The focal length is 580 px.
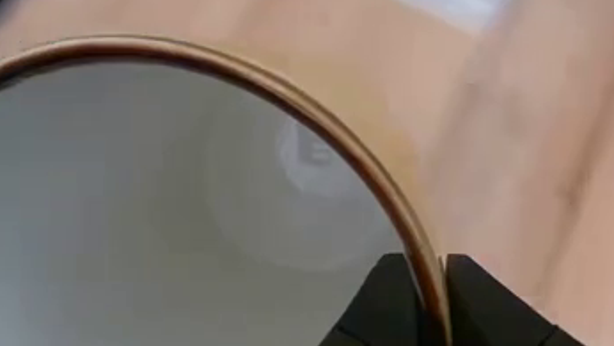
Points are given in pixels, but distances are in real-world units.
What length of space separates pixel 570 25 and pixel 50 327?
1.324ft

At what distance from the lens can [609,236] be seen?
1.225 feet

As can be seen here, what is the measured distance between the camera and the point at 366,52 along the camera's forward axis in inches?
10.08

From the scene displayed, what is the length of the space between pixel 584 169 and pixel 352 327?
367 millimetres

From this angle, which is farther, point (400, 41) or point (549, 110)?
point (549, 110)

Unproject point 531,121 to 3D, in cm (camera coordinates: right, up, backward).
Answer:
(16.2, 3.7, -39.7)

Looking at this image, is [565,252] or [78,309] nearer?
[78,309]

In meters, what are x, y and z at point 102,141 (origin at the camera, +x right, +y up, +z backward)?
(-0.046, 0.007, -0.137)

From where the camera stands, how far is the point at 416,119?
247 mm

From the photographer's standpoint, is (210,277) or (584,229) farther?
(584,229)

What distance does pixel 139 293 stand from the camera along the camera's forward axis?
0.149 meters

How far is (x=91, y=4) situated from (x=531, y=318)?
0.815 ft

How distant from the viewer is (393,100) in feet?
0.820

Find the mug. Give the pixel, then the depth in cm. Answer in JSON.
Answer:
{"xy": [158, 240], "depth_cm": 15.0}

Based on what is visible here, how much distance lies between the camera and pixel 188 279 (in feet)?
0.496

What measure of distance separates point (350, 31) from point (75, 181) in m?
0.154

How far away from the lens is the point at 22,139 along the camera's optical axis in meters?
0.131

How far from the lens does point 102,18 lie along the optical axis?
26.5cm
